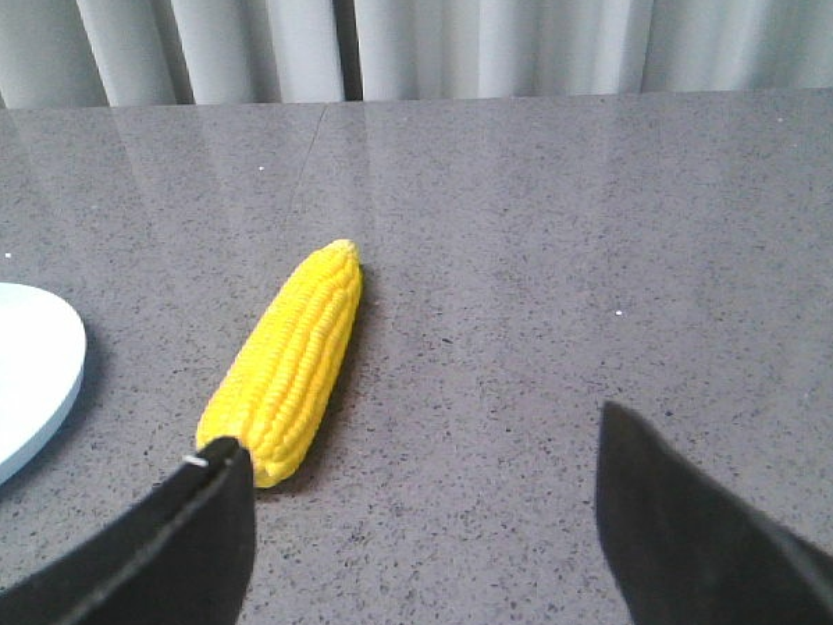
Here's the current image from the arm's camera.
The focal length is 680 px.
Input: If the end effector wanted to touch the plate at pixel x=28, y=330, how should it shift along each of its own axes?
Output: You'd move 23.6 cm left, 9.5 cm down and 27.8 cm forward.
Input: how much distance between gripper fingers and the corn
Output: Around 20.3 cm, I'd say.
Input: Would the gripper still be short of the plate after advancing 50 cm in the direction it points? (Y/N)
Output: N
